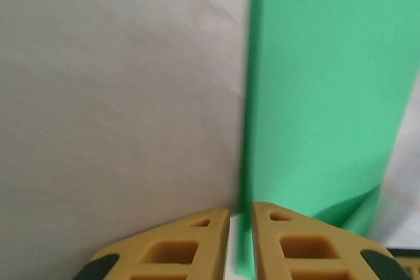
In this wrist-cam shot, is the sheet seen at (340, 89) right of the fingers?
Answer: yes
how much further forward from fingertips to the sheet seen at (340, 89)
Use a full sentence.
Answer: The approach-axis offset between the TCP and the sheet seen at (340, 89) is 2.9cm.
